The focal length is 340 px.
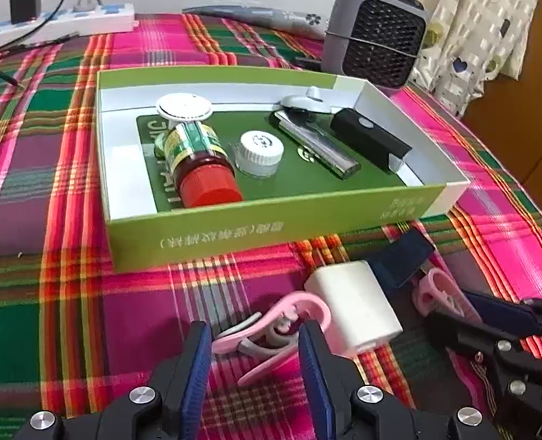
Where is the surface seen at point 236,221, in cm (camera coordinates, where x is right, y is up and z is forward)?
(-1.5, -0.1, 14.4)

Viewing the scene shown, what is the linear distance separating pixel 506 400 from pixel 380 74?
0.347 m

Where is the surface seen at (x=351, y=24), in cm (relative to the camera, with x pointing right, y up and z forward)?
(8.5, 20.2, 29.9)

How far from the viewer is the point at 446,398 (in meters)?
0.137

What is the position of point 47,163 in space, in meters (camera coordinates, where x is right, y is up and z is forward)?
(-0.136, 0.037, 0.173)

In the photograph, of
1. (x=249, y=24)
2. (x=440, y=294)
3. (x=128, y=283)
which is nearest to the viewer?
(x=128, y=283)

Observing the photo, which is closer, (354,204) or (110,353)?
(110,353)

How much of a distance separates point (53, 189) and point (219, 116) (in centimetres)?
13.1

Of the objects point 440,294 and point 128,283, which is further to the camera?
point 440,294

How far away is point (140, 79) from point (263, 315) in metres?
0.182

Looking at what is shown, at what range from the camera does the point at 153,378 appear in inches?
3.20

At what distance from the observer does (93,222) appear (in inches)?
6.03

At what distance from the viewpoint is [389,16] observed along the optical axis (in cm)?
29.3

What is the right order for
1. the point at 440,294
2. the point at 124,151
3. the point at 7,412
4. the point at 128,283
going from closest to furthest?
1. the point at 7,412
2. the point at 128,283
3. the point at 440,294
4. the point at 124,151

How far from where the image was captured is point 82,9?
12.96 inches

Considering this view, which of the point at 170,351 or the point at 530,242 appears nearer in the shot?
the point at 170,351

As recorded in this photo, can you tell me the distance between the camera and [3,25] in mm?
280

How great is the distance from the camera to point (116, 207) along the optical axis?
16.2 cm

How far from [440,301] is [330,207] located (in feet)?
0.254

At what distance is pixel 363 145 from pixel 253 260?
143 millimetres

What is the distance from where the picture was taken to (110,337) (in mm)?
119

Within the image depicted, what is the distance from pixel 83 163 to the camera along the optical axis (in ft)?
0.592

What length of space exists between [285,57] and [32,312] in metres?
0.388
